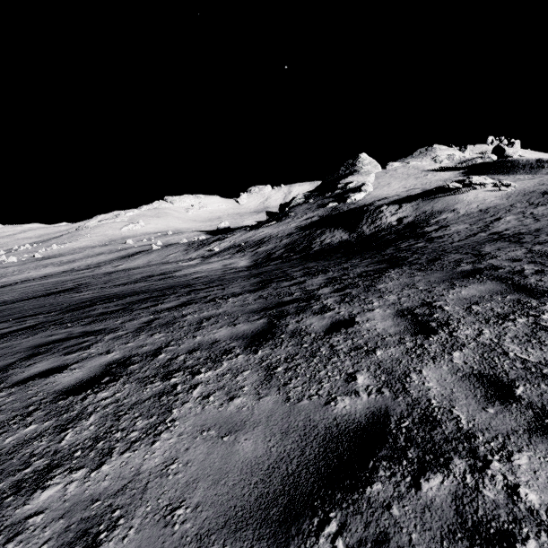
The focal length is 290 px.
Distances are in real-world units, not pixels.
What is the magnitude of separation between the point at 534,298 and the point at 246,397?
428cm

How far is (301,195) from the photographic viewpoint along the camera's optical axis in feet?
240

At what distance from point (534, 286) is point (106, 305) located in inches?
432

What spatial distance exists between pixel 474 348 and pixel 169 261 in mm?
41243

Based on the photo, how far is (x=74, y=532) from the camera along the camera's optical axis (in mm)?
1568

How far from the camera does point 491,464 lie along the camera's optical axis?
1615mm

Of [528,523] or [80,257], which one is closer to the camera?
[528,523]

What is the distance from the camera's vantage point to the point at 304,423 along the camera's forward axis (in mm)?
2170

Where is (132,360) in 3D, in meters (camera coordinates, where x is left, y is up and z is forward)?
(1.94, -1.19, 3.92)

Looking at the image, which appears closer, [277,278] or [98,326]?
[98,326]

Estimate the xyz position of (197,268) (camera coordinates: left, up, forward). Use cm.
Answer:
(676, 46, 2548)

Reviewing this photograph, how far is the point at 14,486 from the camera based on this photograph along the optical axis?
1958 millimetres

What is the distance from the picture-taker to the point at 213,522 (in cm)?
151

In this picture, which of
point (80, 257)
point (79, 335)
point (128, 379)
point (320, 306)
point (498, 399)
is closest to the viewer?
point (498, 399)

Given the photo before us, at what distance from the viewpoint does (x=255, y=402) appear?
2551 millimetres

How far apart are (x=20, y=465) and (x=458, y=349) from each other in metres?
3.96

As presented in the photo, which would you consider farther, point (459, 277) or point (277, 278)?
point (277, 278)

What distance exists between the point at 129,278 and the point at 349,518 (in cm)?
2512

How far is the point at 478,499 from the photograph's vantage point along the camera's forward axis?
56.5 inches

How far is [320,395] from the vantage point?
2.51 meters

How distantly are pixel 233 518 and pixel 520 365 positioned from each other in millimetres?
2642

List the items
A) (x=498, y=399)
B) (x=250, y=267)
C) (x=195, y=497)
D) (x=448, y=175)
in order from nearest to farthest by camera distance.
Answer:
(x=195, y=497)
(x=498, y=399)
(x=250, y=267)
(x=448, y=175)

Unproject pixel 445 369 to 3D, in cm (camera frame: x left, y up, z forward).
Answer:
(-158, -88, 262)
